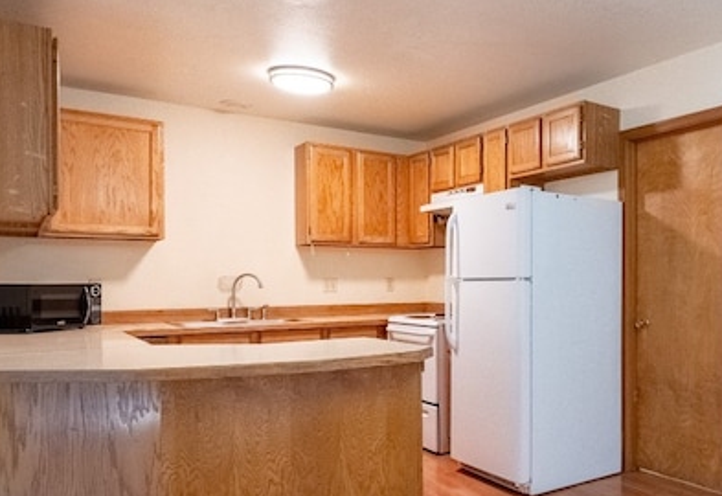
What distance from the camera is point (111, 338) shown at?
10.9 ft

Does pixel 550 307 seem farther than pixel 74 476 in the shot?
Yes

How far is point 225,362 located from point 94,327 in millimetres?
2243

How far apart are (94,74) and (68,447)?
2.55 metres

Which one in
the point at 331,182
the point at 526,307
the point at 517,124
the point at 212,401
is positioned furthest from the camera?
the point at 331,182

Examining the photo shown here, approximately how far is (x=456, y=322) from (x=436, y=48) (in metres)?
1.66

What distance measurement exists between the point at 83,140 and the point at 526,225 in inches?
112

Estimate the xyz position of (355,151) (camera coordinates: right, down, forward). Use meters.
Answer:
(-0.03, -0.79, 5.16)

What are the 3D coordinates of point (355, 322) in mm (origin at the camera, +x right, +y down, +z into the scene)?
(-25, 552, 4777)

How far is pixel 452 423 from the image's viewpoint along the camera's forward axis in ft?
13.0

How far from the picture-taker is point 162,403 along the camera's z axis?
91.8 inches

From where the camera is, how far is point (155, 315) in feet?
15.5

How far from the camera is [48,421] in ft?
8.01

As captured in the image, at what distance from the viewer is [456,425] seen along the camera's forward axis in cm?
393

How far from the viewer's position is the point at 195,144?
4872 mm

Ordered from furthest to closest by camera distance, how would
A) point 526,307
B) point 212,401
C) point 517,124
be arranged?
point 517,124, point 526,307, point 212,401

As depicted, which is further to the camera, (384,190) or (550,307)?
(384,190)

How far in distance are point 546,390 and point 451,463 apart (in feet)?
3.16

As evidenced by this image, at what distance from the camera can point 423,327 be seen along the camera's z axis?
440 cm

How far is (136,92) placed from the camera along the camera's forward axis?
178 inches

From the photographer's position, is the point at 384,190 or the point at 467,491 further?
the point at 384,190

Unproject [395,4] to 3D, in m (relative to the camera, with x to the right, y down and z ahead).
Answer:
(0.17, -1.13, 2.88)

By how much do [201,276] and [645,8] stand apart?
3.53 metres
